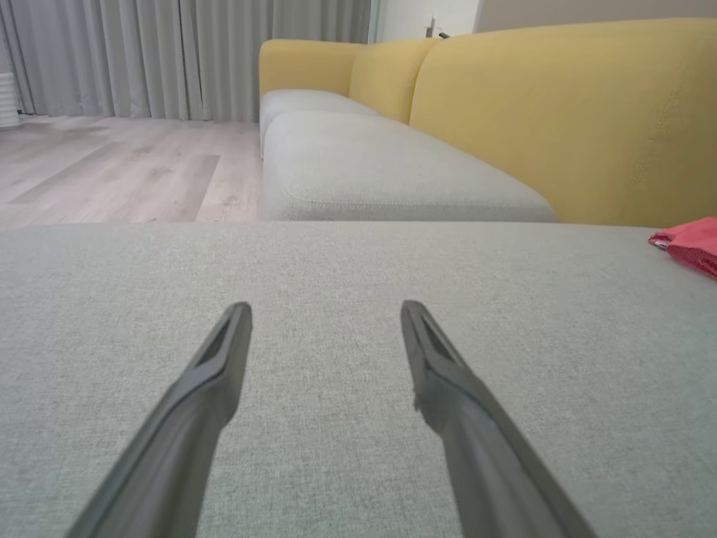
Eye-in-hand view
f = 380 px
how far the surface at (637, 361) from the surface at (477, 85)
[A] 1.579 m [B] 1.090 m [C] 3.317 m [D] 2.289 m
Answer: B
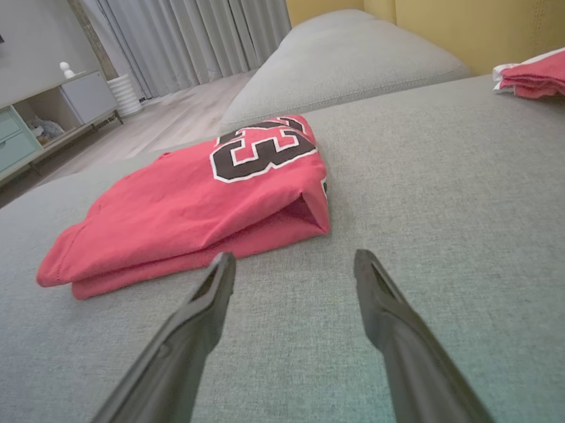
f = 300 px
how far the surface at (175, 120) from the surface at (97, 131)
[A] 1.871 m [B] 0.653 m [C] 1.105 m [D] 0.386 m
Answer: C
